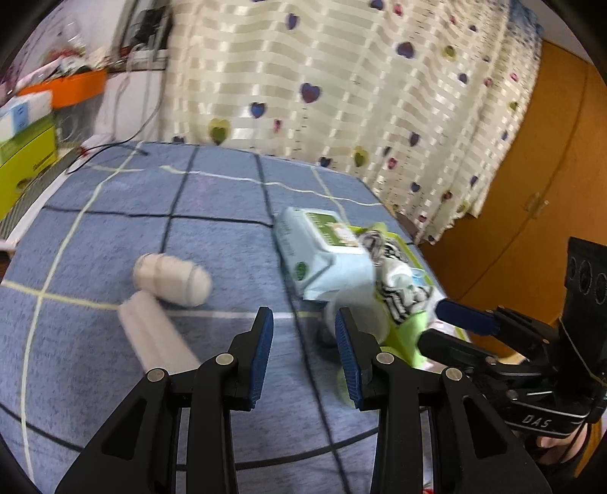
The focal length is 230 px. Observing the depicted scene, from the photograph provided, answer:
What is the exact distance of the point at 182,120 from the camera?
468mm

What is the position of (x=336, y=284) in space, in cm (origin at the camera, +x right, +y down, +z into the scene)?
(4.0, 3.3, 26.6)

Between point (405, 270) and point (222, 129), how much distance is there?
54.4 centimetres

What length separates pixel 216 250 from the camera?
11.81 inches

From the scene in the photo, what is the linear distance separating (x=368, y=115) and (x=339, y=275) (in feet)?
2.073

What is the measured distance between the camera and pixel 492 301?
0.783m

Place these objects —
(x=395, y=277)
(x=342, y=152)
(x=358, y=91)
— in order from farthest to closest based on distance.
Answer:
(x=342, y=152) > (x=358, y=91) > (x=395, y=277)

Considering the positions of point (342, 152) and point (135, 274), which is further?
point (342, 152)

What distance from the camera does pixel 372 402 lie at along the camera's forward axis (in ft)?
0.216

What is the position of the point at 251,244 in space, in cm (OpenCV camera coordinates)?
(-7.2, -1.4, 32.8)

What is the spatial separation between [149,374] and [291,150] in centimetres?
74.8

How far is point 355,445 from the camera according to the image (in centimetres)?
17.3

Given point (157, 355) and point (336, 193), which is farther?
point (336, 193)

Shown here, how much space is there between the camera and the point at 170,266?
0.666 feet

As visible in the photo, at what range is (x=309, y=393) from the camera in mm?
206

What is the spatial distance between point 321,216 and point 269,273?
4.24 inches

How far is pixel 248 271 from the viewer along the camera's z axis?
0.963ft

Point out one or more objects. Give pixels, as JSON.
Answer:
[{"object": "wooden cabinet", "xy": [530, 197]}]
